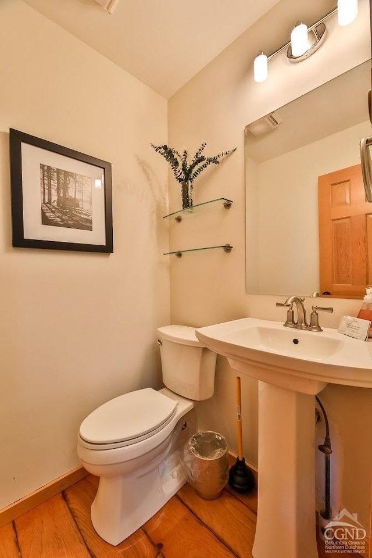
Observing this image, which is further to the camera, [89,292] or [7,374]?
[89,292]

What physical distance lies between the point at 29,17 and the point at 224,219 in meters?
1.35

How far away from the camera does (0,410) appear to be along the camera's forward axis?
1021 millimetres

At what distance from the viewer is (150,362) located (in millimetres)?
1578

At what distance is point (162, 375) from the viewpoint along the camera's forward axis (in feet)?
5.11

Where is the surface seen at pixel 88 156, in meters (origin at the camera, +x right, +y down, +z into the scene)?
(-0.54, -0.68, 1.28)

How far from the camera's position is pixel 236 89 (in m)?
1.29

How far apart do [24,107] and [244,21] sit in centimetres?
120

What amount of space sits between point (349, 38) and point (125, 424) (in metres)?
1.83

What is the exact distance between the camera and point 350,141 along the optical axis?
0.93m

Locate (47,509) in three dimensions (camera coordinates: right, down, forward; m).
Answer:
(-0.65, 1.08, 1.08)

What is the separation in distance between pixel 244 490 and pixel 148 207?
1684 millimetres

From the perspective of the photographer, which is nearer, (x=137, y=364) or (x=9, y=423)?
(x=9, y=423)

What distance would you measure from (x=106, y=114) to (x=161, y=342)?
1.40 metres

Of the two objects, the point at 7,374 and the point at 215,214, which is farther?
the point at 215,214

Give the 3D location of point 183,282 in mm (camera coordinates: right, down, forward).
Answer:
(-14, 26, 1598)

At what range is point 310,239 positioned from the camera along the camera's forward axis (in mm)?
1051

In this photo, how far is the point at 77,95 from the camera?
1250 mm

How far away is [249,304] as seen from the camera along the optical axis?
1.24 m

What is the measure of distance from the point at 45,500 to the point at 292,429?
1.25 metres

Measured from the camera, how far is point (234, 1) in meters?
1.11
